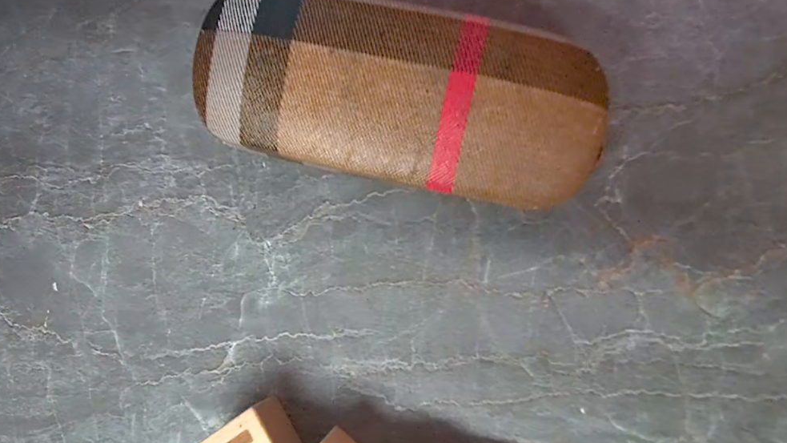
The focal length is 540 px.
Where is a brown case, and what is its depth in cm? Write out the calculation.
Location: (457, 104)
Edges: (195, 52), (605, 133)
Span in pixels = √((605 - 195)² + (133 - 52)²) = 418 px
Real span ≈ 15.8 cm
Distance = focal length · real span / span in pixels = 540 · 15.8 / 418 = 20.4 cm
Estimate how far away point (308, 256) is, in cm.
23.6
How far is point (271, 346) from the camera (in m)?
0.24
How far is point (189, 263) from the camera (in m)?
0.24
